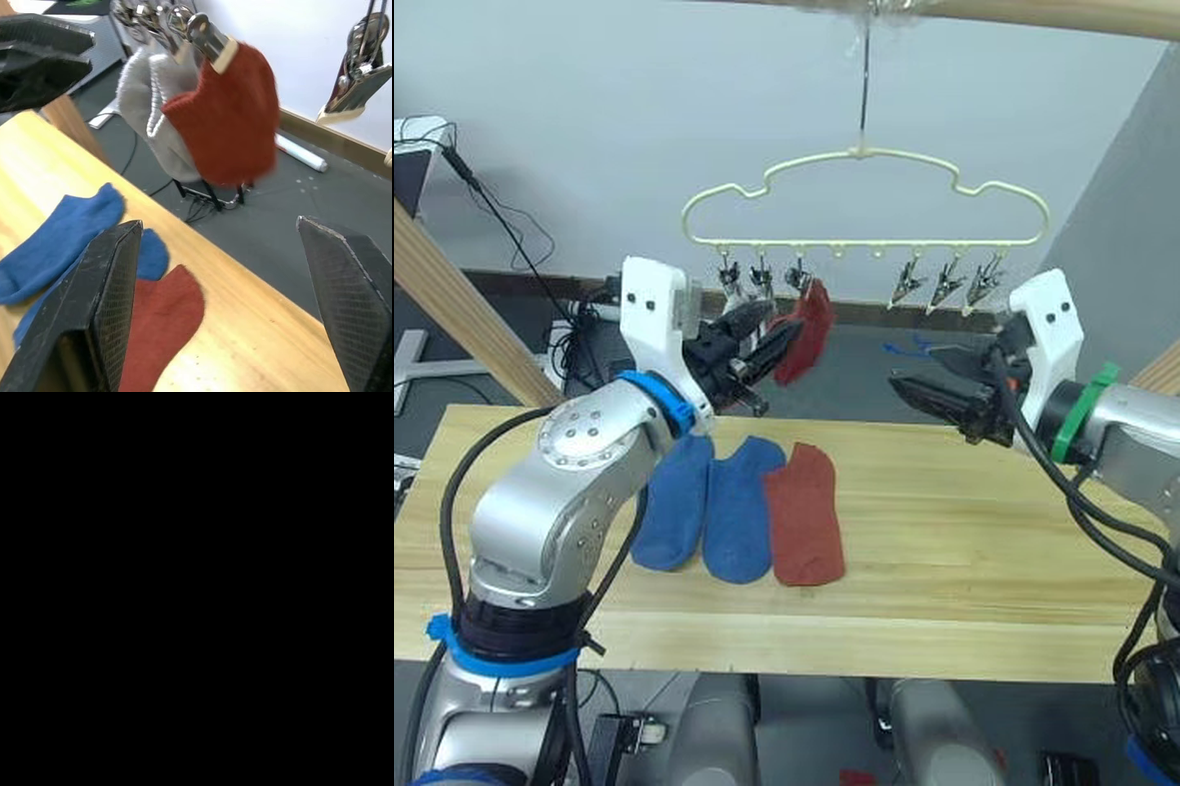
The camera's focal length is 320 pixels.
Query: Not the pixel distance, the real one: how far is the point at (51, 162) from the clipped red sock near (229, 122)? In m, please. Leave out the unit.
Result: 0.333
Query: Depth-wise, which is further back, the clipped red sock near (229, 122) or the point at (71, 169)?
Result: point at (71, 169)
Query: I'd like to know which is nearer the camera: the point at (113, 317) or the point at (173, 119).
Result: point at (113, 317)
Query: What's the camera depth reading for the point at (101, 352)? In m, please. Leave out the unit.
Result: 0.063
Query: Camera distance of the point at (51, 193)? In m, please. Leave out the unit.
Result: 0.436
